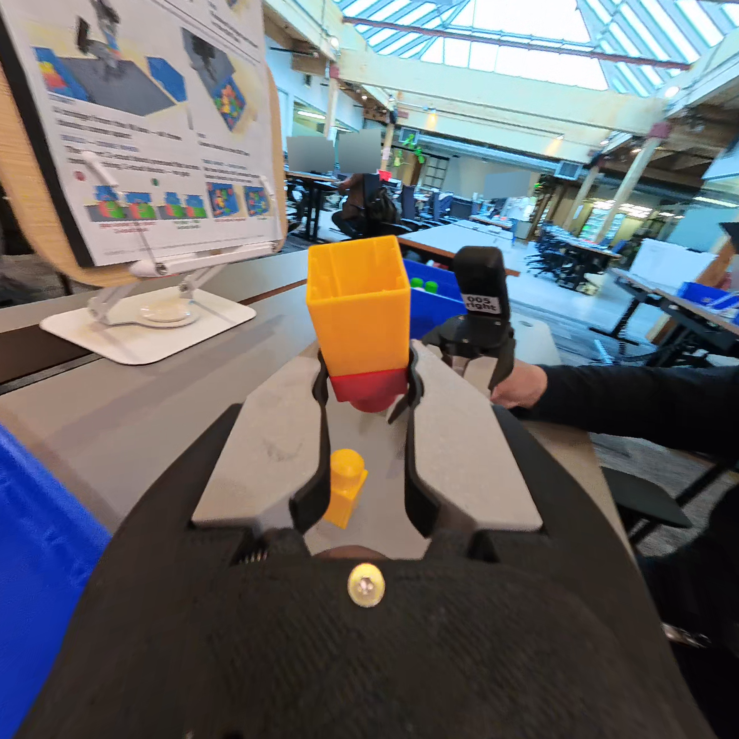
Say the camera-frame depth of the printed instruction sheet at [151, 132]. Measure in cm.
28.5 centimetres

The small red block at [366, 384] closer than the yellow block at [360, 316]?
no

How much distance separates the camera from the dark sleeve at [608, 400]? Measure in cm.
42.4 centimetres

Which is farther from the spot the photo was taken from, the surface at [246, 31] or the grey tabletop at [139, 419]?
the surface at [246, 31]

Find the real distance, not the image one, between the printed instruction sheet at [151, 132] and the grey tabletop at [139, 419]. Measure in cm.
26.7 centimetres

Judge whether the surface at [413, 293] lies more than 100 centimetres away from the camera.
no

